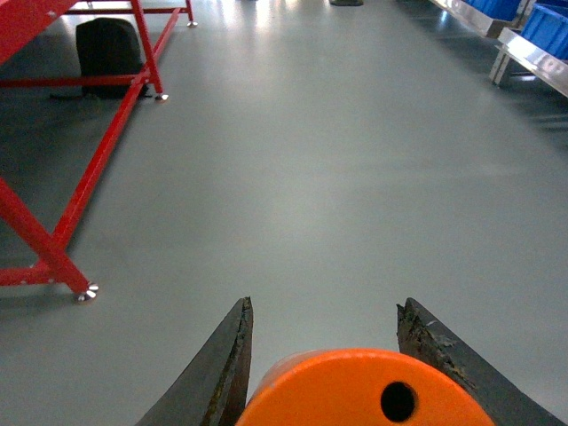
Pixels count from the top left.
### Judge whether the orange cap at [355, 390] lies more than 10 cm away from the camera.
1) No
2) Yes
1)

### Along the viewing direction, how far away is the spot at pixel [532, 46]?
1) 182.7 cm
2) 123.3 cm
1)

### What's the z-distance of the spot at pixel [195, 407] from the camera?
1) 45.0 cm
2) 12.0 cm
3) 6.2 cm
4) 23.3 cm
3)

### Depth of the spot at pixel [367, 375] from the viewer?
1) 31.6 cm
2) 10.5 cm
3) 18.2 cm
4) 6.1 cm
4)

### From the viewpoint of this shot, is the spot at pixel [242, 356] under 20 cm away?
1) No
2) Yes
2)

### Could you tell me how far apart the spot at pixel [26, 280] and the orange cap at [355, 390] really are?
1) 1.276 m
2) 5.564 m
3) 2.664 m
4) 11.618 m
1)

